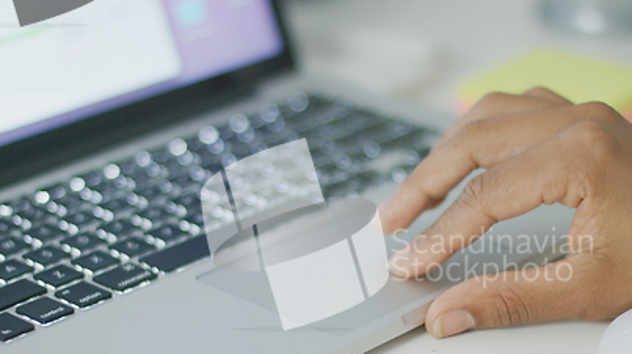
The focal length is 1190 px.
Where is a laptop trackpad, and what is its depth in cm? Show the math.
Pixel: (374, 304)
Opposite edges: (204, 282), (518, 260)
Size in the image = √((518 − 204)² + (282 − 260)²) = 315 px
Actual size ≈ 11.1 cm
Depth = focal length × actual size / size in the image = 1190 × 11.1 / 315 = 41.9 cm
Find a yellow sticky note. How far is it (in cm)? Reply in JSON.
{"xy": [574, 82], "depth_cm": 57.7}
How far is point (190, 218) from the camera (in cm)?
47.2
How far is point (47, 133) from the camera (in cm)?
50.7
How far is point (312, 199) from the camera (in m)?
0.48
